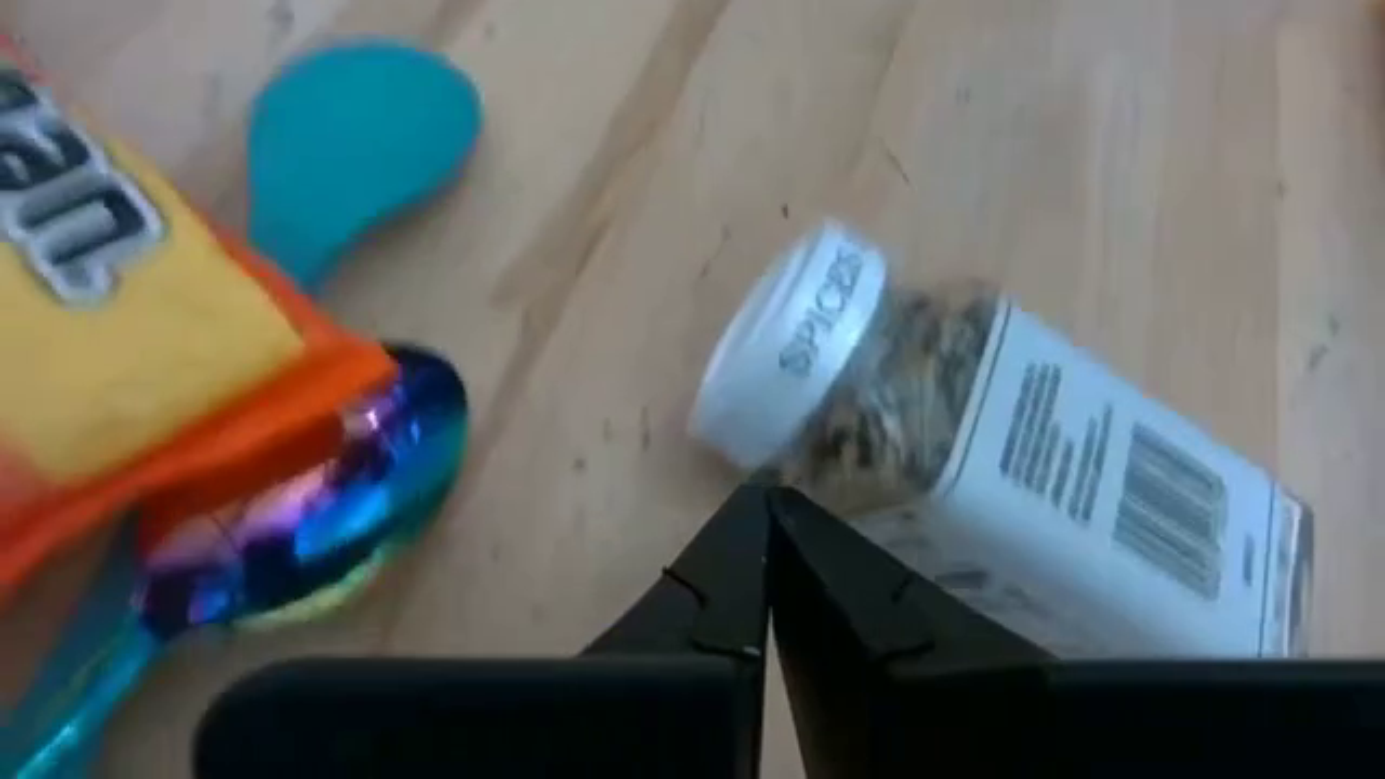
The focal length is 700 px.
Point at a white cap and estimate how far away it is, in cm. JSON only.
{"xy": [795, 332], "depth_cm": 10.5}
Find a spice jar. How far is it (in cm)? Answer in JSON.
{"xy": [897, 397], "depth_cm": 10.8}
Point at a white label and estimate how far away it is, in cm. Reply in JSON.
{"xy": [1109, 529], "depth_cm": 10.6}
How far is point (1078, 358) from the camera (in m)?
0.117
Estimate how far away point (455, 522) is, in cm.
11.9
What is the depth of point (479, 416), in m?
0.126
